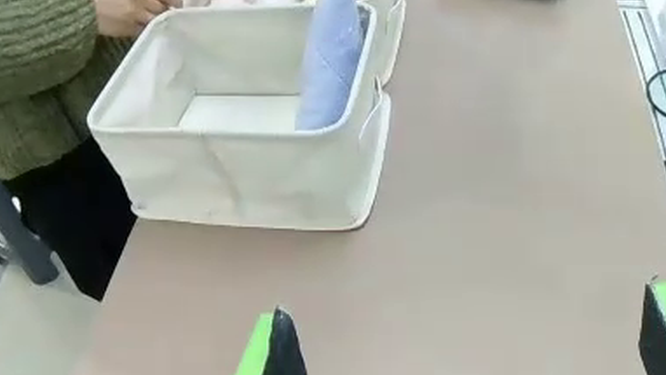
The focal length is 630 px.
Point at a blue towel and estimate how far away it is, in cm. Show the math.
Location: (333, 46)
Endpoints: (306, 45), (360, 56)
Size in pixels = √((360 − 306)² + (56 − 45)²) = 55 px
True size ≈ 5.8 cm
Depth = focal length × true size / size in pixels = 630 × 5.8 / 55 = 66.4 cm
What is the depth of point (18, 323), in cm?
155.5
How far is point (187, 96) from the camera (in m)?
0.798
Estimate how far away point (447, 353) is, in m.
0.542
